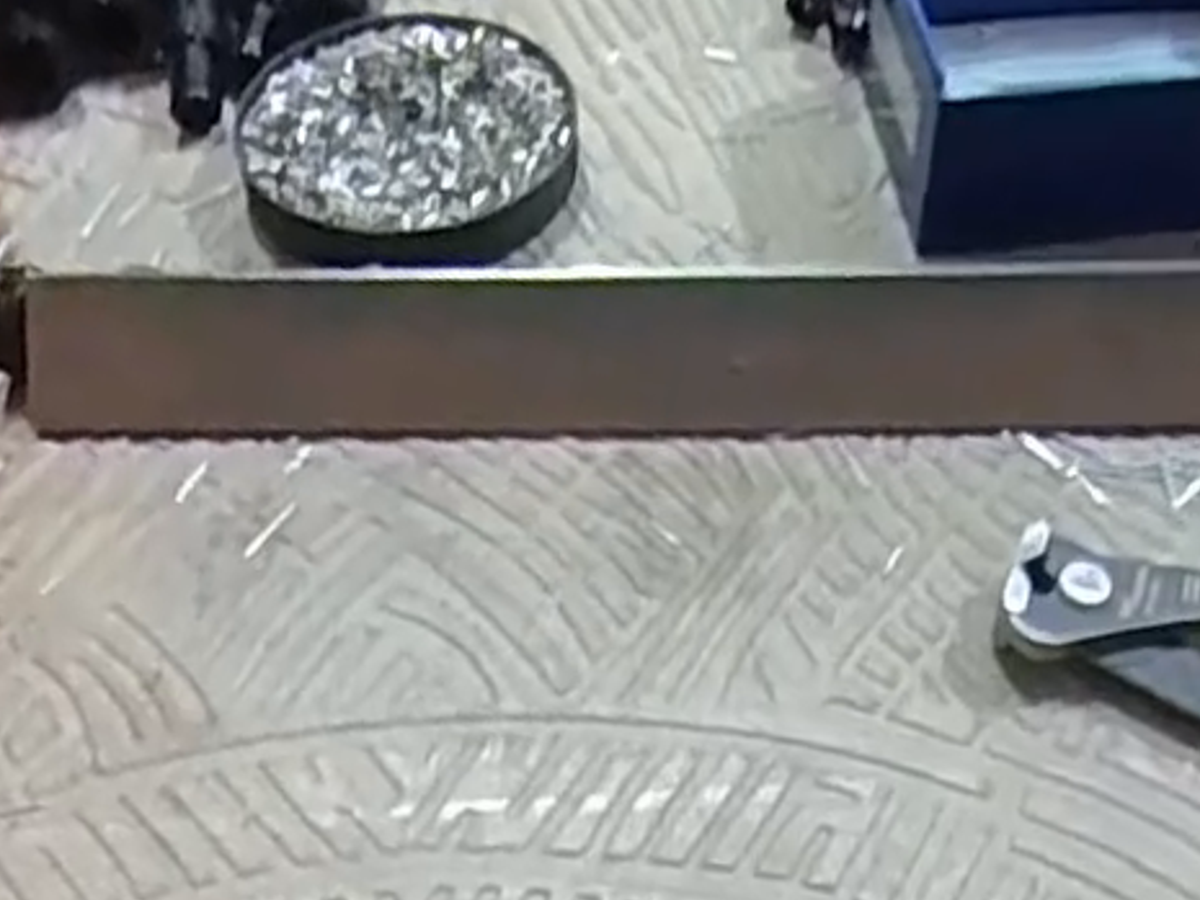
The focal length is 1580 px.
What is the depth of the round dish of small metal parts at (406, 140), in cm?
39.8
